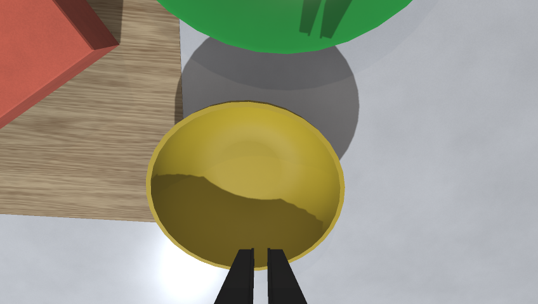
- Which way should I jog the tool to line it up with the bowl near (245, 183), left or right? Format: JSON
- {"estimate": "left"}
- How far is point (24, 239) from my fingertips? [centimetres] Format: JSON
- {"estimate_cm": 24.3}
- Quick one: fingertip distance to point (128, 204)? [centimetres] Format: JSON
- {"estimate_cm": 15.7}
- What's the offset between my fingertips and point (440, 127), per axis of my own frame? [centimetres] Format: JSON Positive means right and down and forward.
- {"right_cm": 13.1, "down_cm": -1.8, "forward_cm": 10.5}
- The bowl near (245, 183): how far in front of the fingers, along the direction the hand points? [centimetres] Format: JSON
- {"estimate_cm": 10.0}
